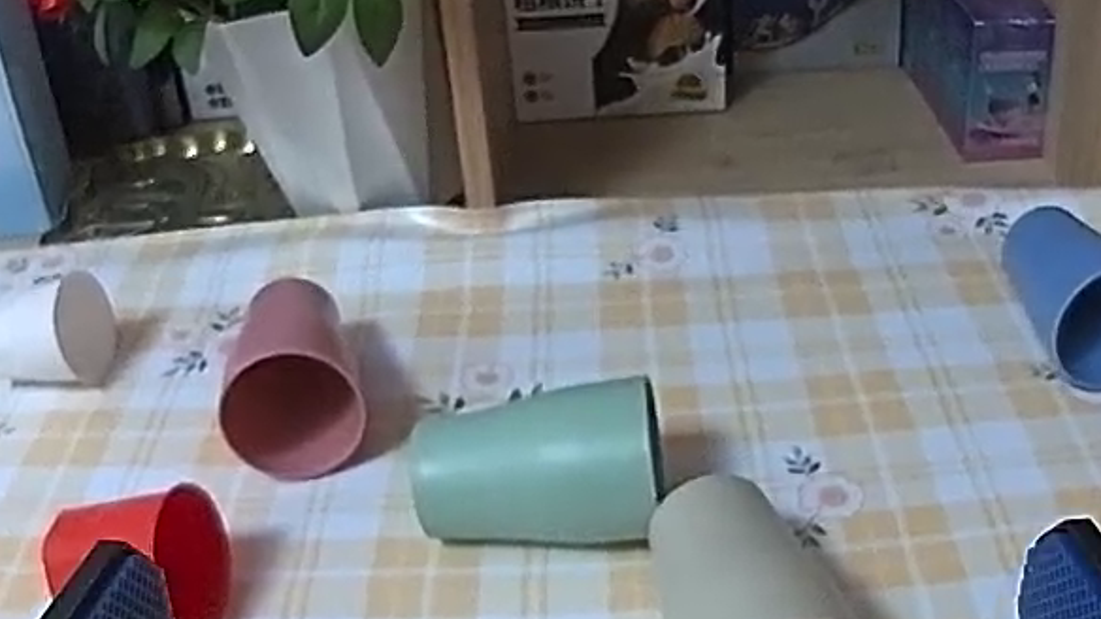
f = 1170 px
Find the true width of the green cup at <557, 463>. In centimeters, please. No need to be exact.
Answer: About 6 centimeters.
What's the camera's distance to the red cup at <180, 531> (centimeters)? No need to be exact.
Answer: About 47 centimeters.
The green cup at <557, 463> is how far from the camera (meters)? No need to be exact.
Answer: About 0.48 meters.
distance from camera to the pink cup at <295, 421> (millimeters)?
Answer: About 582 millimeters.
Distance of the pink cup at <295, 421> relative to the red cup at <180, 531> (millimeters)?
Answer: About 117 millimeters.
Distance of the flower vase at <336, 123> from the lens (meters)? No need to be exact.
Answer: About 0.73 meters.
